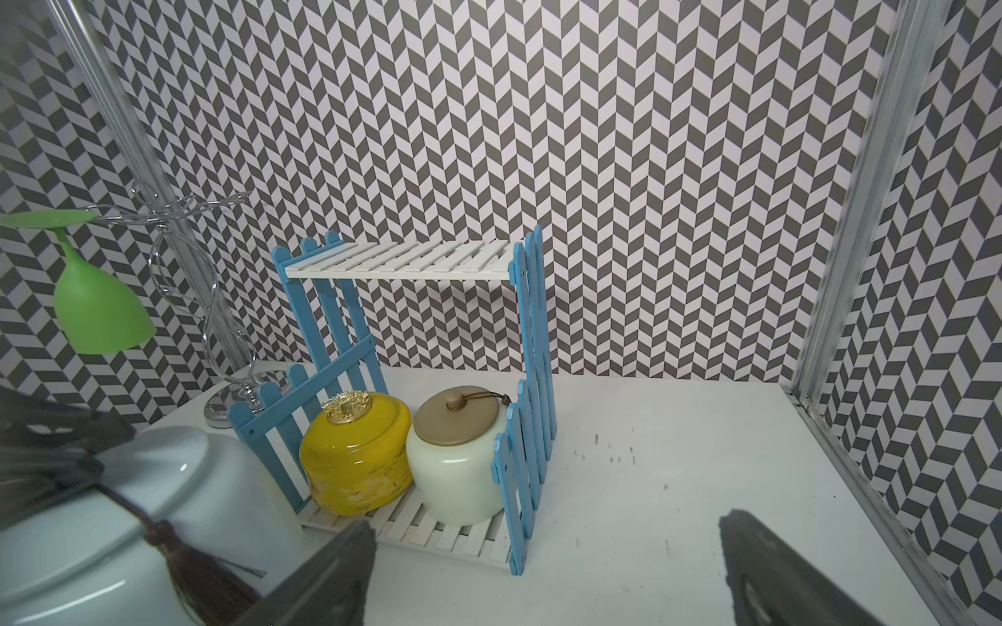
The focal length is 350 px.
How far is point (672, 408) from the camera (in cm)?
57.1
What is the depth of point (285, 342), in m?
0.777
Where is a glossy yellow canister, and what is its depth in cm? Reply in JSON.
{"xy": [353, 457], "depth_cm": 38.8}
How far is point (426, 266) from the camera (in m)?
0.359
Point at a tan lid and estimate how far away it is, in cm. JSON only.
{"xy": [454, 420], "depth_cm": 38.4}
